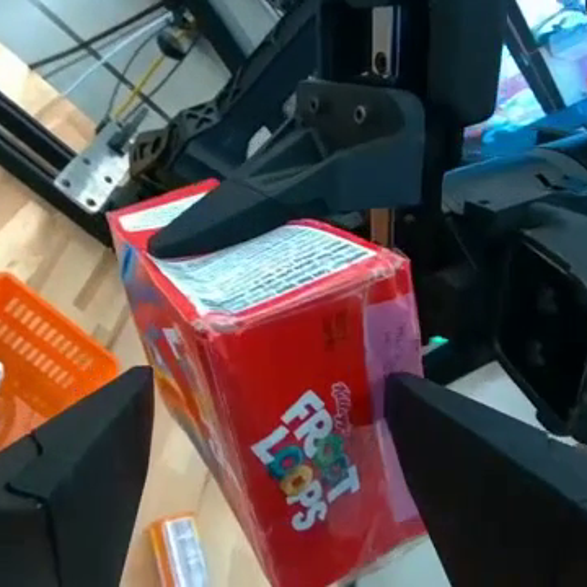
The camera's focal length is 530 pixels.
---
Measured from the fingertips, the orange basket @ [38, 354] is thirty-three centimetres away.
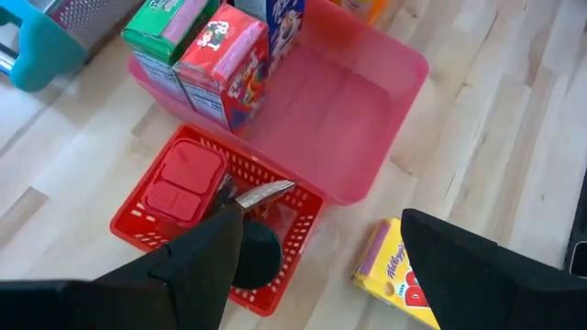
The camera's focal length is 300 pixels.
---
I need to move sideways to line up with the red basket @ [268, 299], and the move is three centimetres left.
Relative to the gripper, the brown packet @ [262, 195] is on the left.
